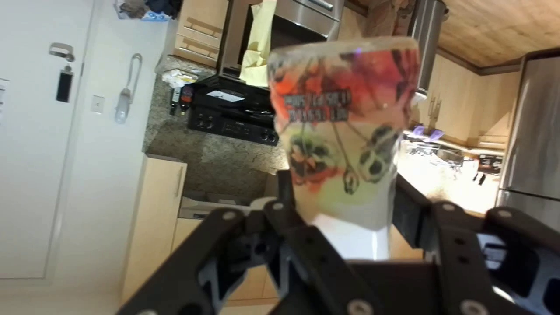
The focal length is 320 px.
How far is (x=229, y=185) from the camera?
2626mm

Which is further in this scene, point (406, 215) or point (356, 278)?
point (406, 215)

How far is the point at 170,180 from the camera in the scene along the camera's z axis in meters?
2.218

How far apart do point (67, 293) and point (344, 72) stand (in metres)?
2.822

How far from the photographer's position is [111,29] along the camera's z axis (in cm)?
221.6

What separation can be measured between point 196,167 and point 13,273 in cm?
135.3

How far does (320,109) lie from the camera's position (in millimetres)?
116

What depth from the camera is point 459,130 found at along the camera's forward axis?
3387 millimetres

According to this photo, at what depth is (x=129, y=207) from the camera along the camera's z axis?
237.4 cm

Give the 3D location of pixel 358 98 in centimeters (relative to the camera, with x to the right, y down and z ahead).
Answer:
(2.7, -2.1, 11.3)

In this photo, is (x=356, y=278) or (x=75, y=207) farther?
(x=75, y=207)

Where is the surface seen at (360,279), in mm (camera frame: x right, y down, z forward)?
(19, 29, 78)

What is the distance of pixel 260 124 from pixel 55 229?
161.8cm

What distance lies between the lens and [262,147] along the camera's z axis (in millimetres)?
2699

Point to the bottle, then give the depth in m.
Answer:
[341, 131], 0.118 m

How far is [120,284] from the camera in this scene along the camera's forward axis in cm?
234.3

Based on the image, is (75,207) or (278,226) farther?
(75,207)

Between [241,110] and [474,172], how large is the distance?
8.857 feet
